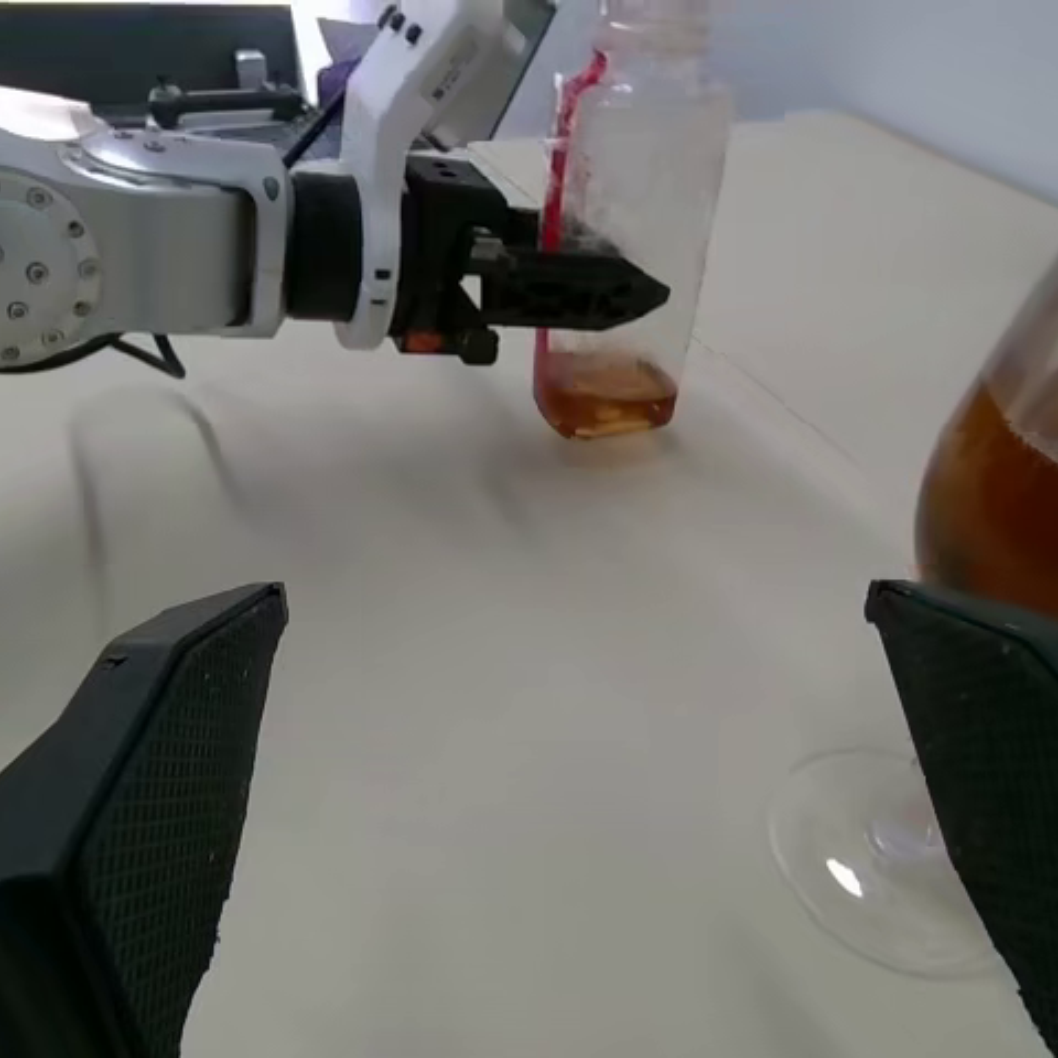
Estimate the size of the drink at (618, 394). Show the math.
True size ≈ 6.1 cm
Edge pixels: (536, 394), (675, 394)
Size in the image = 675 - 536 = 139 px
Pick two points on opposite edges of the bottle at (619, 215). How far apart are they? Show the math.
True size ≈ 6.3 cm
Edge pixels: (544, 204), (708, 230)
Size in the image = √((708 - 544)² + (230 - 204)²) = 166 px
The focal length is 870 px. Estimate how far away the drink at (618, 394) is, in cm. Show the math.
Depth = focal length · true size / size in the image = 870 · 6.1 / 139 = 38.2 cm
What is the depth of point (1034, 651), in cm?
7.6
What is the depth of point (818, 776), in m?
0.253
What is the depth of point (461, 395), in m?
0.398
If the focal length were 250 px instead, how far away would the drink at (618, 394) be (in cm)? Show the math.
Depth = focal length · true size / size in the image = 250 · 6.1 / 139 = 11.0 cm
